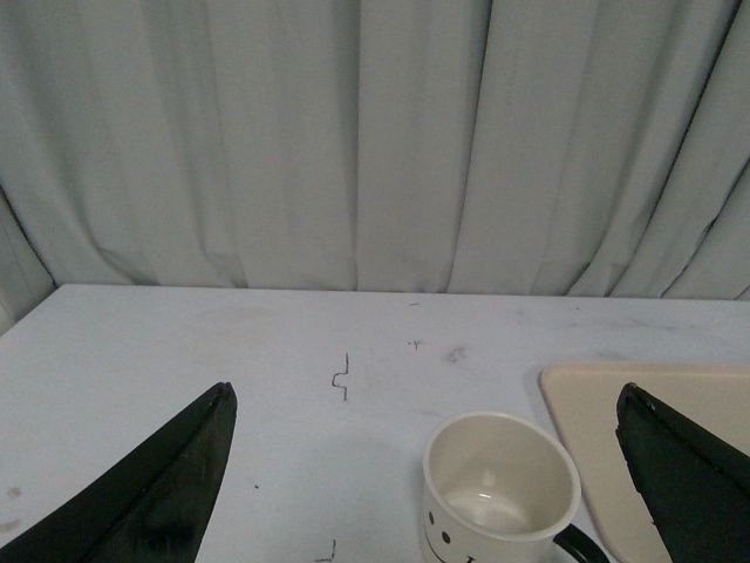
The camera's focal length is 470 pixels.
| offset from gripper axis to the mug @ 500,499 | 90 millimeters to the right / 254 millimeters down |
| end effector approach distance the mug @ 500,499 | 155 millimeters |
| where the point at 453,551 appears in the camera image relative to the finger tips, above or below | below |
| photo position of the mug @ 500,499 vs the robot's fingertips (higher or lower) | lower |
